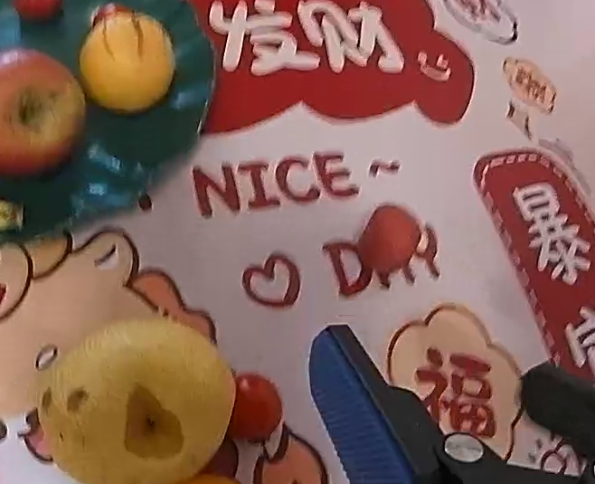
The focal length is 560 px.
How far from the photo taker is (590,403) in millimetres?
126

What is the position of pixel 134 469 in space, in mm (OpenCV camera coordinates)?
(-52, 80, 177)

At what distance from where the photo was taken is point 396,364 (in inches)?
10.69

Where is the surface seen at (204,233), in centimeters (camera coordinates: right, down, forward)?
(-4.7, -0.4, 28.0)

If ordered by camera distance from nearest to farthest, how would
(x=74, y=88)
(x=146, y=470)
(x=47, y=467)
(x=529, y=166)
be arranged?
(x=146, y=470), (x=47, y=467), (x=74, y=88), (x=529, y=166)

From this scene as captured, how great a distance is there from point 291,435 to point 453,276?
0.419 ft

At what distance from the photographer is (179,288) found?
26.2cm

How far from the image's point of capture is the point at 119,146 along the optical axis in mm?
284

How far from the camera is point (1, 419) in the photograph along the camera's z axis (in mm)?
208

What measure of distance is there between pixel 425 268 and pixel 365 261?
1.51 inches

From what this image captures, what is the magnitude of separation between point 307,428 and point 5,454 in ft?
0.437

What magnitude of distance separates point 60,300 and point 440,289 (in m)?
0.198

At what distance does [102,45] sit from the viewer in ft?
0.848

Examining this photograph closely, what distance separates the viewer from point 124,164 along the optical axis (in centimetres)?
27.4

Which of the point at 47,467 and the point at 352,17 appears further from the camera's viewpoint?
the point at 352,17

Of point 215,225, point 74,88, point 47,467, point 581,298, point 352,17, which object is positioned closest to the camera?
point 47,467

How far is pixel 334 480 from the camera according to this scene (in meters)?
0.236

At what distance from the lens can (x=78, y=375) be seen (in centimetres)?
17.5

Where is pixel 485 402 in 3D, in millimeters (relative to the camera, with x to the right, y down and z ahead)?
(102, 83, 273)

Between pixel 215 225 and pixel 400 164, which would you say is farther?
pixel 400 164

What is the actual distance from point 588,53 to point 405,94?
25.7 cm

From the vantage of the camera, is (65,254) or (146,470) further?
(65,254)

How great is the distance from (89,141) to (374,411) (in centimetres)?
24.1
